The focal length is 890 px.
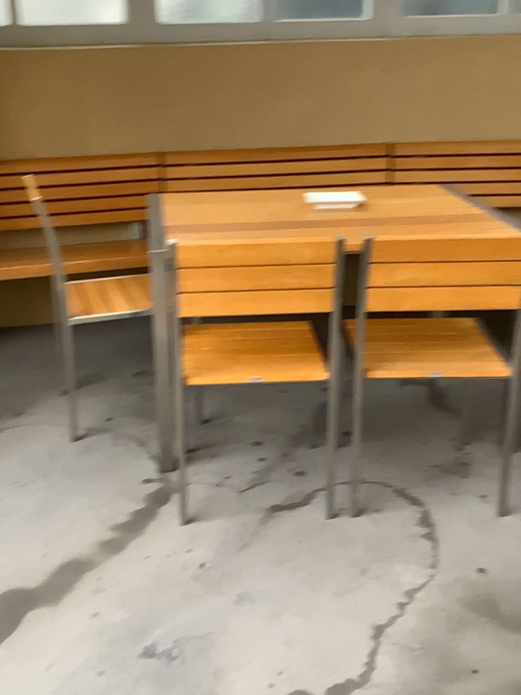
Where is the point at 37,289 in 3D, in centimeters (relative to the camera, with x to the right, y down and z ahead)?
(-102, -26, 404)

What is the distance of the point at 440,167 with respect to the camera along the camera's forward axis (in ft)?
13.7

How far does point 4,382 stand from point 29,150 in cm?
109

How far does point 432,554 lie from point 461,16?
9.19ft

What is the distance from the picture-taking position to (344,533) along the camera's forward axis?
8.34 ft

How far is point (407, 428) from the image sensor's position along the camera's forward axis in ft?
10.5

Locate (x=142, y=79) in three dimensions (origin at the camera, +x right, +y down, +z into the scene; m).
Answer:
(-0.53, -1.21, 4.03)

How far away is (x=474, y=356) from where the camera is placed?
8.75ft

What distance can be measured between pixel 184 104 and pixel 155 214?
1790mm

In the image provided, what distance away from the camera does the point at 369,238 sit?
7.55 ft

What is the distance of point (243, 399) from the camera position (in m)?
3.27

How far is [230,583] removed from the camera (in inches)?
90.8

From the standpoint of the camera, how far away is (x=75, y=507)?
2666 millimetres

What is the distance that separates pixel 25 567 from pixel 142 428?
90 centimetres

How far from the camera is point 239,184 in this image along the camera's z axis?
13.3 feet

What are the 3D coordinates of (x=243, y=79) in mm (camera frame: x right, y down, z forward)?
(-80, -1242, 4135)

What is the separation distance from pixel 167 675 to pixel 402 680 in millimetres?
520
